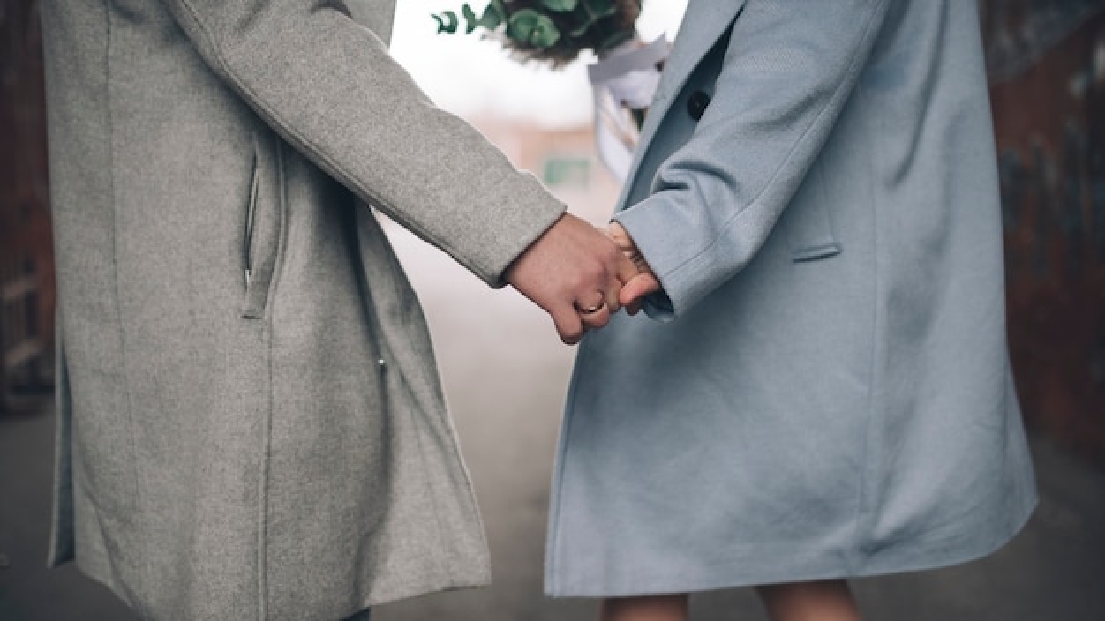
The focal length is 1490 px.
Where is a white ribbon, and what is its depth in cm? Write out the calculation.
Location: (622, 97)
Edge pixels: (608, 168), (638, 41)
Size in the image = √((638 - 608)² + (168 - 41)²) = 130 px
Physical size ≈ 15.0 cm
Depth = focal length × physical size / size in the image = 1490 × 15.0 / 130 = 171.9 cm
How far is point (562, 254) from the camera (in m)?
1.294
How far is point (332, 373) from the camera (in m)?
1.320
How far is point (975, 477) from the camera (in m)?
1.454
